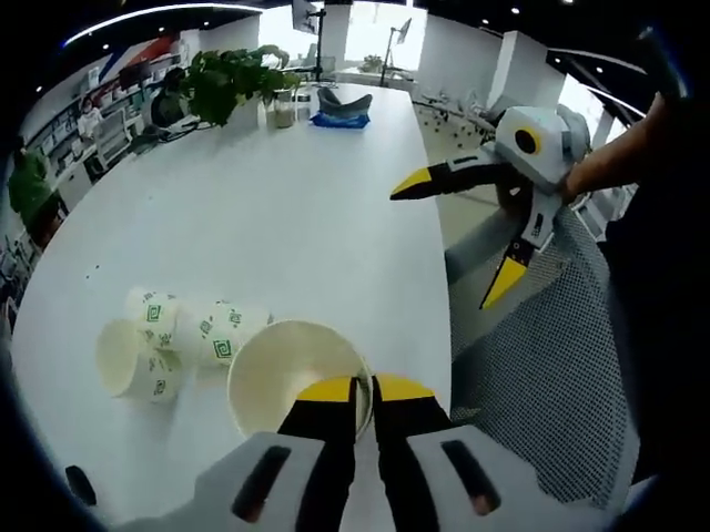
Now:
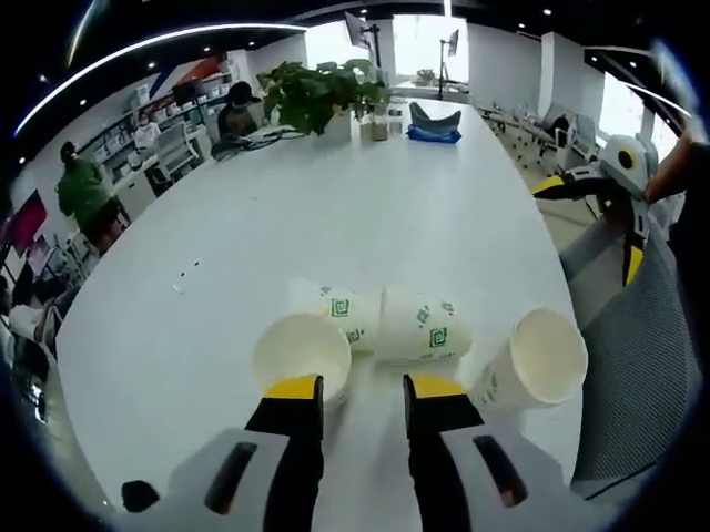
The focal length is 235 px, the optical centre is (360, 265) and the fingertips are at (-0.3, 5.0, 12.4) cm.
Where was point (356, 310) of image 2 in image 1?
[164, 316]
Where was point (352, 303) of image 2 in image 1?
[163, 308]
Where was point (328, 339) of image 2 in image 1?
[140, 344]
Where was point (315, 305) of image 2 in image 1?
[137, 310]
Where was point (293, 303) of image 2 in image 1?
[124, 308]
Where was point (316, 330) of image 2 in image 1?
[131, 335]
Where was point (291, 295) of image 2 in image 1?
[126, 300]
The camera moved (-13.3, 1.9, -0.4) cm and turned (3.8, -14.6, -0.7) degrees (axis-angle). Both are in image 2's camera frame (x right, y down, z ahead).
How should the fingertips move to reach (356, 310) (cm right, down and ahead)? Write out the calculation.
Match in image 1: (164, 316)
Lens distortion: too large to triangulate
Depth ≈ 19.9 cm
Right of the camera = (x − centre x) × depth / focal length = (356 − 360) × 19.9 / 235 = -0.3 cm
Down from the camera = (y − centre y) × depth / focal length = (310 − 265) × 19.9 / 235 = 3.8 cm
Offset = (right, down, depth) − fingertips = (-0.3, 3.8, 19.9) − (-0.3, 5.0, 12.4) = (0.0, -1.2, 7.5) cm
Would closing now pinch that exact spot? no
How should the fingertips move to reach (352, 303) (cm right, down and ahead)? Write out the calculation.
Match in image 1: (163, 308)
Lens distortion: too large to triangulate
Depth ≈ 20.3 cm
Right of the camera = (x − centre x) × depth / focal length = (352 − 360) × 20.3 / 235 = -0.7 cm
Down from the camera = (y − centre y) × depth / focal length = (303 − 265) × 20.3 / 235 = 3.3 cm
Offset = (right, down, depth) − fingertips = (-0.7, 3.3, 20.3) − (-0.3, 5.0, 12.4) = (-0.4, -1.7, 7.9) cm
Would closing now pinch that exact spot? no
